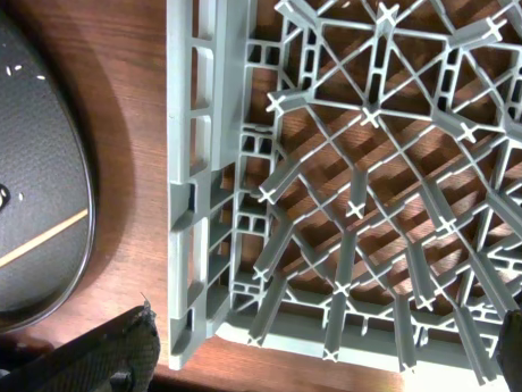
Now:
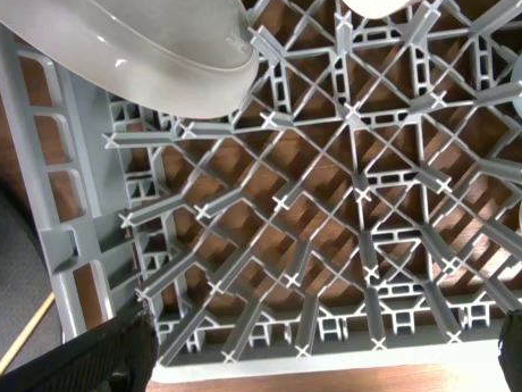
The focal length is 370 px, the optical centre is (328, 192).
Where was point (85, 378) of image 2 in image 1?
on the gripper
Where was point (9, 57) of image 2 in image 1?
out of view
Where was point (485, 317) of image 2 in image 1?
out of view
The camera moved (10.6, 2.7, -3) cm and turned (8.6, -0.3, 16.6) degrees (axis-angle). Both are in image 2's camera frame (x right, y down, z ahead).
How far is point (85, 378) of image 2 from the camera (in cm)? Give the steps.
Same point in image 1: it moves with the camera, so can't triangulate
Estimated depth ≈ 6.8 cm
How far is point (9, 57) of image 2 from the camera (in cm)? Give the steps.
Same point in image 1: out of view, so can't triangulate
Estimated depth ≈ 23.1 cm
